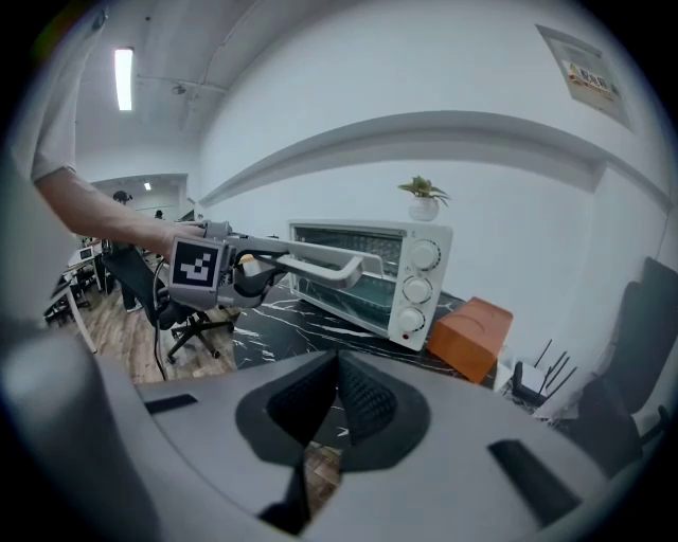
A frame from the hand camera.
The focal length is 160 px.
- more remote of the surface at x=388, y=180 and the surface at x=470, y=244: surface at x=388, y=180
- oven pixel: x=392, y=275
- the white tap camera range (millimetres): White tap not visible
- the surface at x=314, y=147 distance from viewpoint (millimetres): 890
